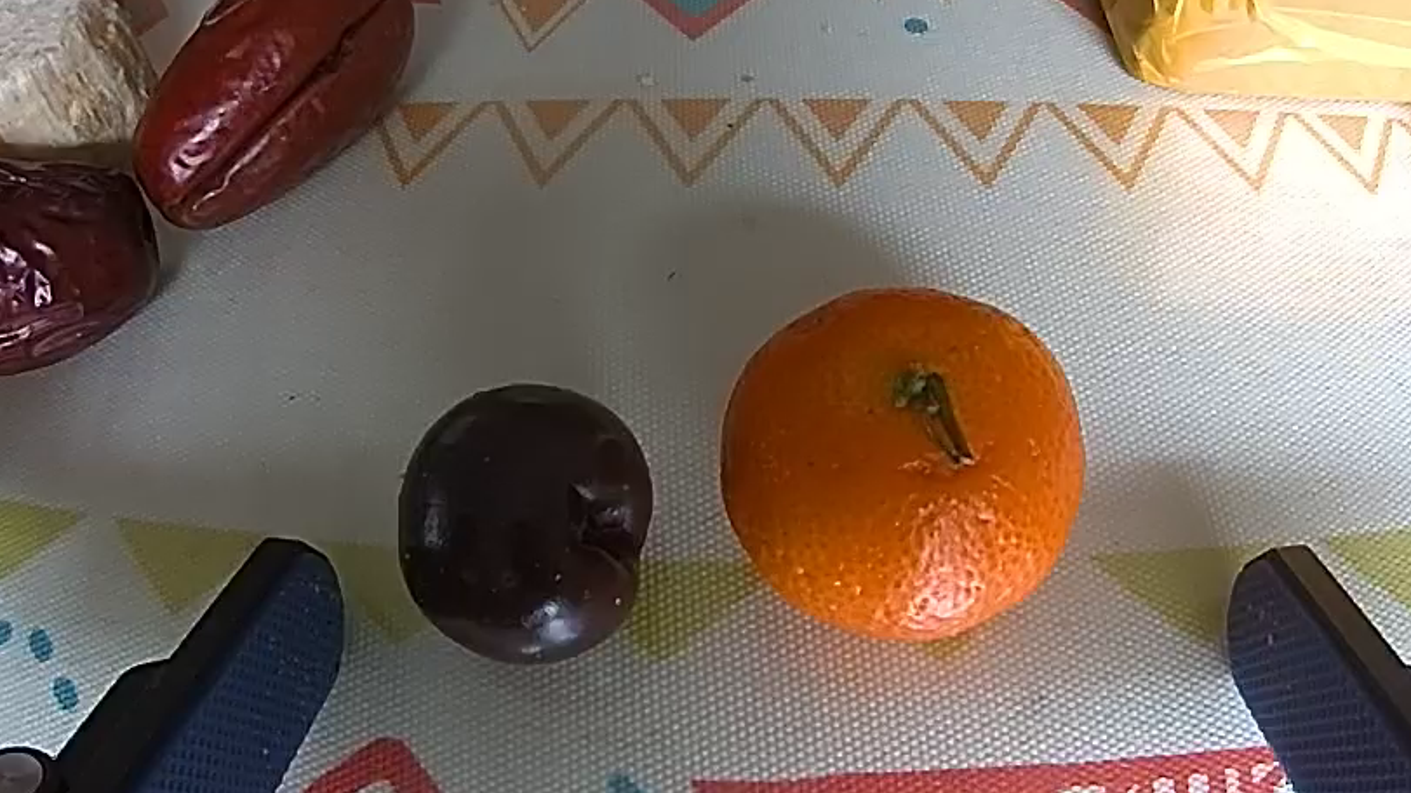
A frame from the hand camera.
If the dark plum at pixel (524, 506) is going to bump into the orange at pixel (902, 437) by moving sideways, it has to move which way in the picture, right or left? Right.
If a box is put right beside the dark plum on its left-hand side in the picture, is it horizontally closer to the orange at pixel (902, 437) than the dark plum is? No.
